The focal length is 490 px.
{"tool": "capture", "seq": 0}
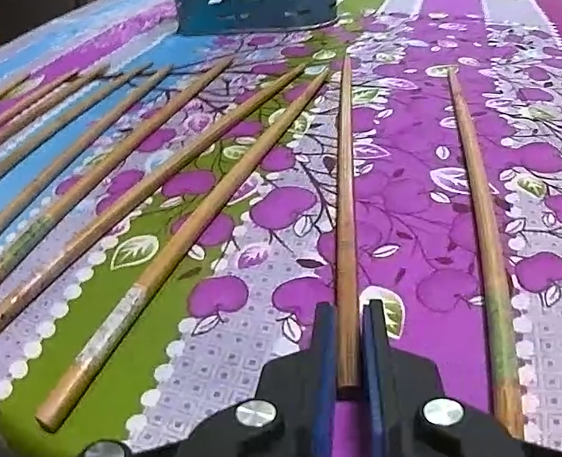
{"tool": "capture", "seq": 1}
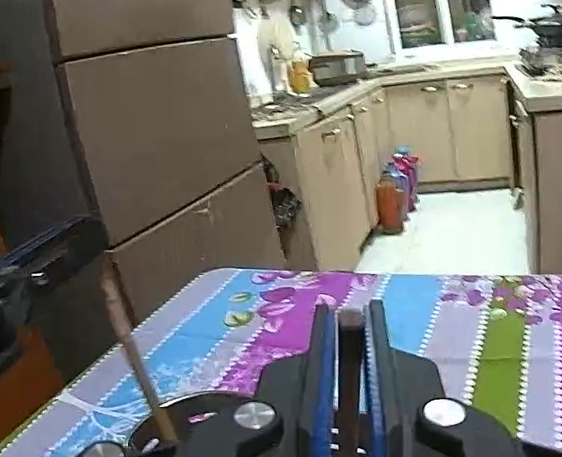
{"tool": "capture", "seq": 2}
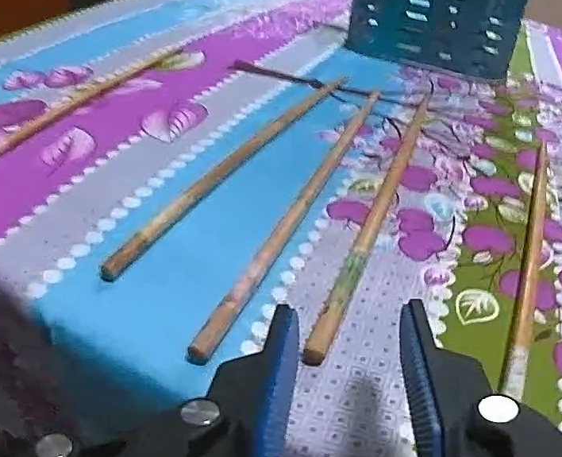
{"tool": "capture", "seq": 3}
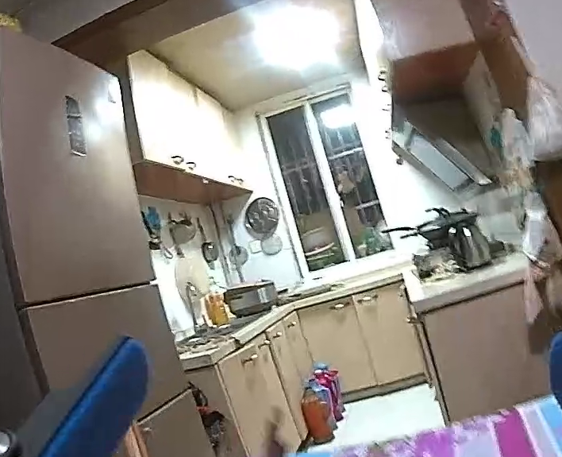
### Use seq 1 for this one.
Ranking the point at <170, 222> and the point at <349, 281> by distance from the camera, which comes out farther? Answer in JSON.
{"value": "point at <170, 222>"}

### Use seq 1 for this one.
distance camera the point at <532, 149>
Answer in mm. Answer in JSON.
{"value_mm": 1424}

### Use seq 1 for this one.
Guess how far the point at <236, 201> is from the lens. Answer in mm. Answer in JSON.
{"value_mm": 1210}

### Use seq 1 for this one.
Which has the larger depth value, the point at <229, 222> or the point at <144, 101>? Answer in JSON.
{"value": "point at <229, 222>"}

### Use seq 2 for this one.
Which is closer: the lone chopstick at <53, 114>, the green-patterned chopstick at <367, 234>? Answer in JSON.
{"value": "green-patterned chopstick"}

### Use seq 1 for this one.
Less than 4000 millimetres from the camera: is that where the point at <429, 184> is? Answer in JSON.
{"value": true}

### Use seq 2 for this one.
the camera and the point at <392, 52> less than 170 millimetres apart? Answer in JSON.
{"value": false}

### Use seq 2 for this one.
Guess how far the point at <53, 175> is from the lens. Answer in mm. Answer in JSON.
{"value_mm": 221}

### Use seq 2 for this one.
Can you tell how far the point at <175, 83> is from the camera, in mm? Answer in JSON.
{"value_mm": 316}

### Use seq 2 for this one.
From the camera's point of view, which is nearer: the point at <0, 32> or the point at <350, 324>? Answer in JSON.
{"value": "point at <350, 324>"}

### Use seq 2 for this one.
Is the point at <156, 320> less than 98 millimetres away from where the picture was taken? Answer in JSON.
{"value": false}

